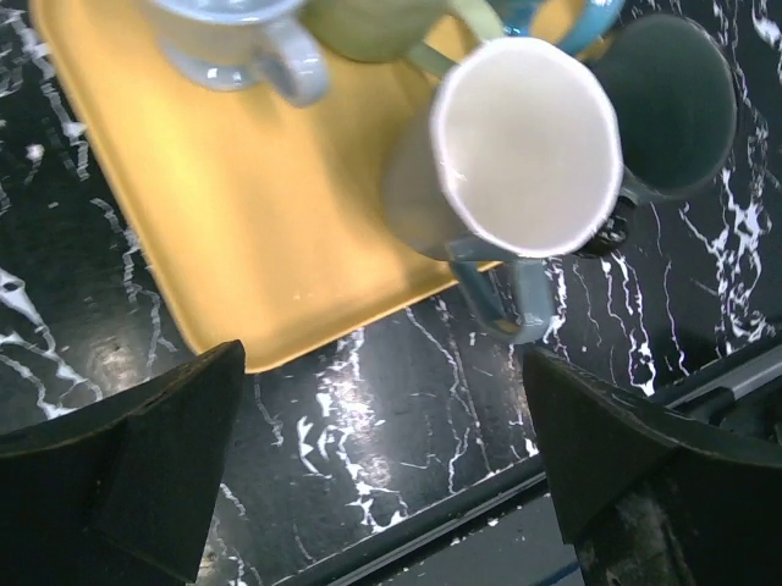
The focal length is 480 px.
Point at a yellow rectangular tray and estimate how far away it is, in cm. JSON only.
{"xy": [244, 208], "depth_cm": 25.5}
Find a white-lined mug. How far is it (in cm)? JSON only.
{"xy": [519, 147], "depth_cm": 18.3}
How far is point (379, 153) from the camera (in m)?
0.28
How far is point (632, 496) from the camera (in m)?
0.09
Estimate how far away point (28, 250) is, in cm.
22.7
